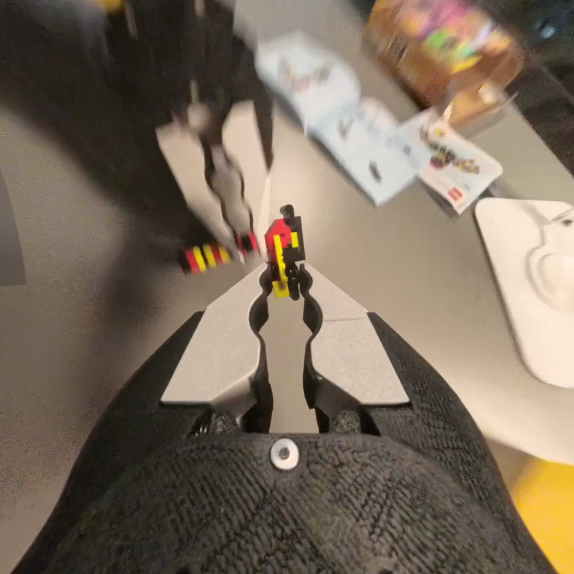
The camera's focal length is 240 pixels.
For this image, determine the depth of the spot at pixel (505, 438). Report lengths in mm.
around 225 millimetres
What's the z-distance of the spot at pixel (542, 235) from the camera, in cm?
around 30.7 centimetres
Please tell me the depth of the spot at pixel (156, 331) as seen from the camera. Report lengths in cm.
around 21.5 centimetres
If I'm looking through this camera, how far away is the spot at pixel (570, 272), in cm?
around 28.5 centimetres
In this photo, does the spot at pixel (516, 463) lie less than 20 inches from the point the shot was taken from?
yes
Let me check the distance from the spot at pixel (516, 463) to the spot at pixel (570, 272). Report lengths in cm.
around 22.8 centimetres
